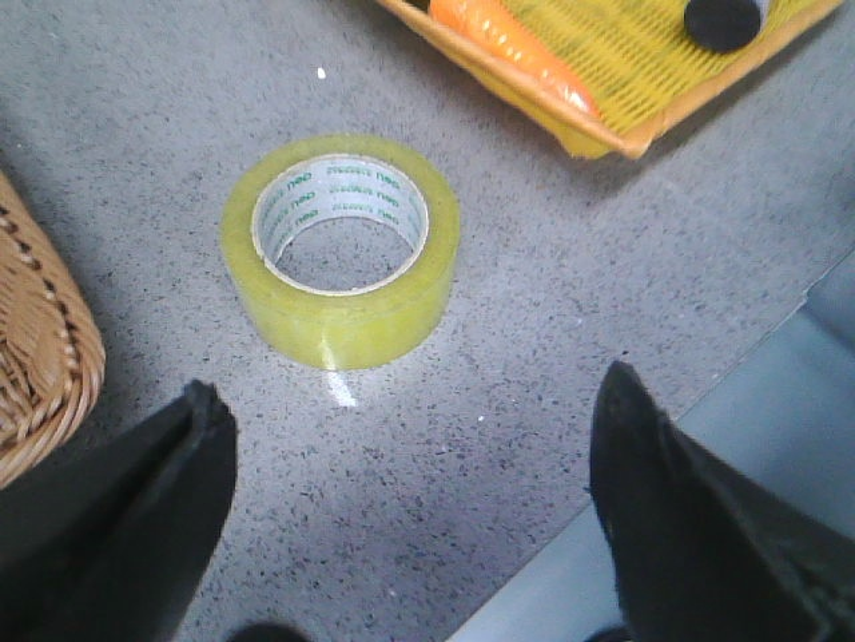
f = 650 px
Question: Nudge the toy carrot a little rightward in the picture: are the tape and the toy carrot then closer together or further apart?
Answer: further apart

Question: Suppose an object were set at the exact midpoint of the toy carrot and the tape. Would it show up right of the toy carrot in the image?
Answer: no

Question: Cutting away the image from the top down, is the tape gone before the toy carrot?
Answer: no

